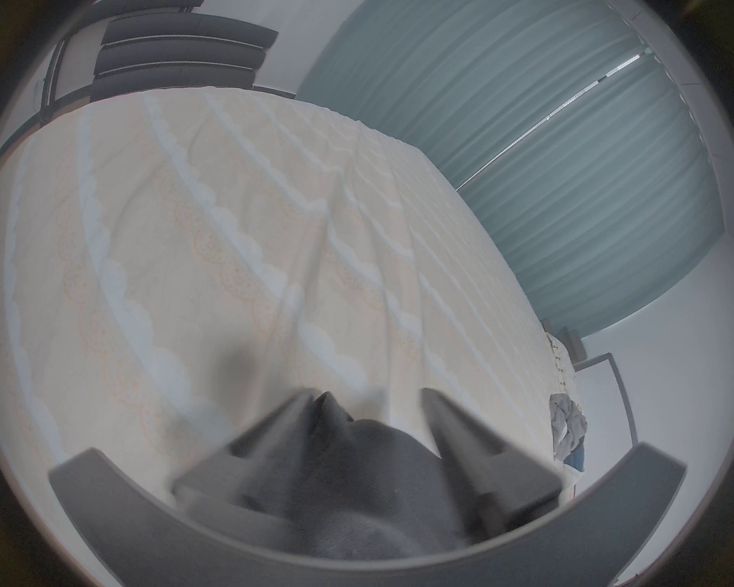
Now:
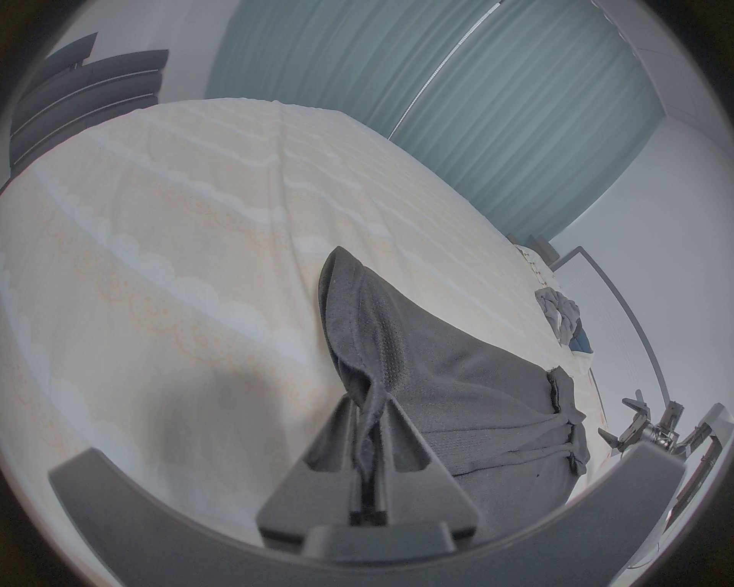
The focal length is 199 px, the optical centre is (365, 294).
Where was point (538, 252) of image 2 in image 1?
[568, 347]
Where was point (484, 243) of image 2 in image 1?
[517, 334]
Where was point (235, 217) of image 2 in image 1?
[244, 278]
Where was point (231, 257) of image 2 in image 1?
[220, 338]
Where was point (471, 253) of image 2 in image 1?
[501, 350]
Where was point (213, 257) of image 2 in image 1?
[200, 332]
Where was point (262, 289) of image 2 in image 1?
[241, 391]
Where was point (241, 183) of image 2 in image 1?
[272, 226]
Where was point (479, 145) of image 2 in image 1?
[543, 222]
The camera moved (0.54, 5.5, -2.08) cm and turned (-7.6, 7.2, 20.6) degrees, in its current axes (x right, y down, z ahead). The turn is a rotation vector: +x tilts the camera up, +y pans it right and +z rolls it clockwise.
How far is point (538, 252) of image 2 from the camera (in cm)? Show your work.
Match in image 1: (568, 347)
Lens distortion: too large to triangulate
Estimated depth ≈ 143.1 cm
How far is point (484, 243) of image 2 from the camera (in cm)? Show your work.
Match in image 1: (517, 334)
Lens distortion: too large to triangulate
Estimated depth ≈ 51.9 cm
